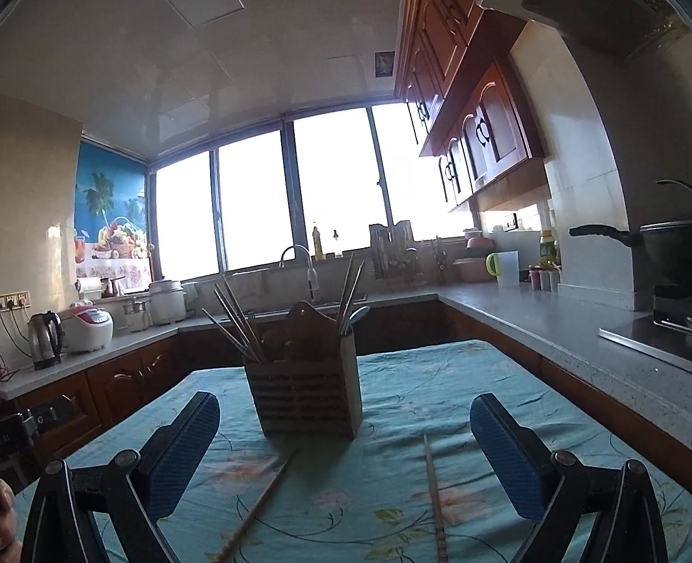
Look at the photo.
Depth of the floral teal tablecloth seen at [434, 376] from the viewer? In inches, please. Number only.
20.9
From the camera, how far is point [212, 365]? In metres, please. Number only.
1.509
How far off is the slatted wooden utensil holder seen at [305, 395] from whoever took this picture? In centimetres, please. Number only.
37.3
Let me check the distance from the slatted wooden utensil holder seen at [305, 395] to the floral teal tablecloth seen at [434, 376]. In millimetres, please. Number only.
272
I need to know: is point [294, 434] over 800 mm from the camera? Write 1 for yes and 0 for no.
0
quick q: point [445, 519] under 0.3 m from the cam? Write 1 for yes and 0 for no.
1
